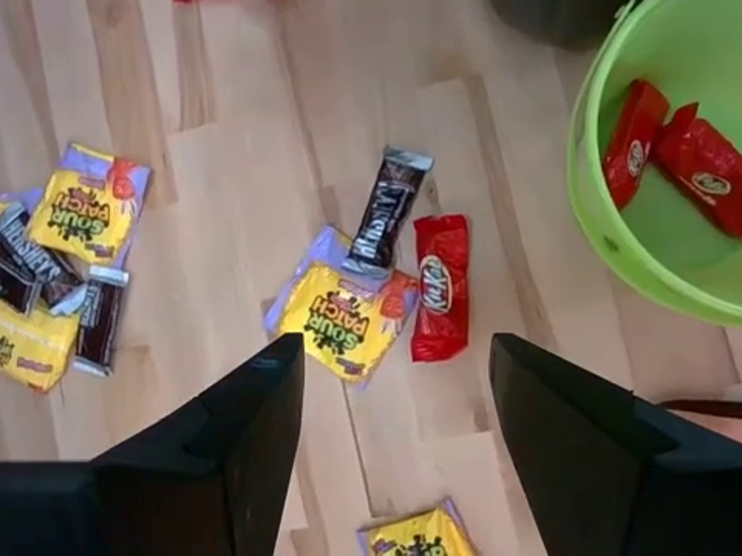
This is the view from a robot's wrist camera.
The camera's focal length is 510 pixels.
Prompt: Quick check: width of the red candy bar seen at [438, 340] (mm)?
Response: 29 mm

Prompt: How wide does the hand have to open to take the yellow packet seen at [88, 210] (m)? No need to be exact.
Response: About 0.07 m across.

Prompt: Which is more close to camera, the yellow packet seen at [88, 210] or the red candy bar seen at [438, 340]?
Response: The red candy bar is closest.

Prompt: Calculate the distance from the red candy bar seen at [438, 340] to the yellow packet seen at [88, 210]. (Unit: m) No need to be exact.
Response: 0.26 m

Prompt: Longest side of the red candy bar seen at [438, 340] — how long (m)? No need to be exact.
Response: About 0.09 m, I think.

